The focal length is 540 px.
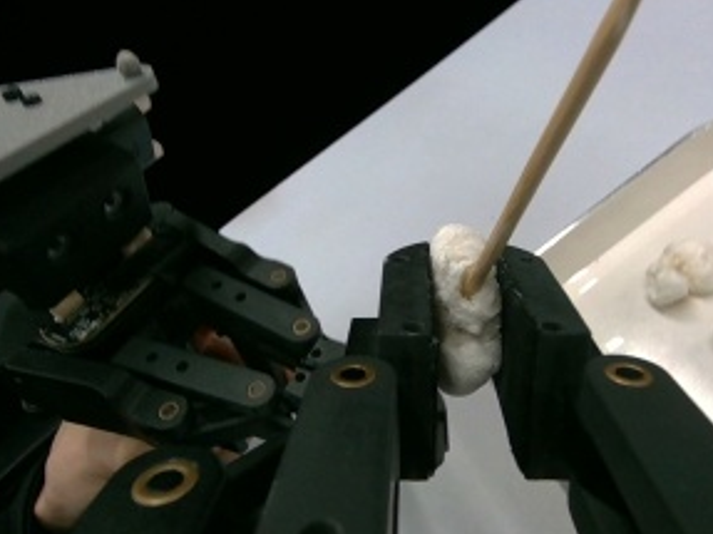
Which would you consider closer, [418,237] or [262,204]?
[418,237]

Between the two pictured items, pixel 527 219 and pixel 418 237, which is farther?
pixel 418 237

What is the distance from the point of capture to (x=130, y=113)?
153mm

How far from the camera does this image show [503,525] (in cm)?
17.1

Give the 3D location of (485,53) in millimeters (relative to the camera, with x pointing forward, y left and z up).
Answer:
(455, -113, 186)

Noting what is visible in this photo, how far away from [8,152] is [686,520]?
0.478 feet

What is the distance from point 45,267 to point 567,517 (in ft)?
0.533

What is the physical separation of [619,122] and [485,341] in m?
0.241

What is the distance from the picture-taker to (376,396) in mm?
64

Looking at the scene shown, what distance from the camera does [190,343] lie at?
17.8 cm

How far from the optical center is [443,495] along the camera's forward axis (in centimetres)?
19.2

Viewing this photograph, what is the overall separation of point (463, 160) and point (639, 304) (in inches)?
7.30

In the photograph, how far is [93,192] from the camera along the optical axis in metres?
0.148

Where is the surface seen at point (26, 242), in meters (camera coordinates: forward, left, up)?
(0.138, 0.079, 0.006)

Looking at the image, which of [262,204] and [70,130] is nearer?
[70,130]

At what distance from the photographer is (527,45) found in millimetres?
417

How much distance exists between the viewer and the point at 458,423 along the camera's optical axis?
20.9 cm

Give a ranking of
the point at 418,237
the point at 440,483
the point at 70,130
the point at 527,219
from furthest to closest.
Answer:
the point at 418,237
the point at 527,219
the point at 440,483
the point at 70,130

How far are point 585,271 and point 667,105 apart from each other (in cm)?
11.6

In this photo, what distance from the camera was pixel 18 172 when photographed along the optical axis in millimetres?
143

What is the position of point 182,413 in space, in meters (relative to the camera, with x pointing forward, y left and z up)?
(0.145, 0.044, -0.038)

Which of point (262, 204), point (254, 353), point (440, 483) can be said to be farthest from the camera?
point (262, 204)

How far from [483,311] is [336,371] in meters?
0.031
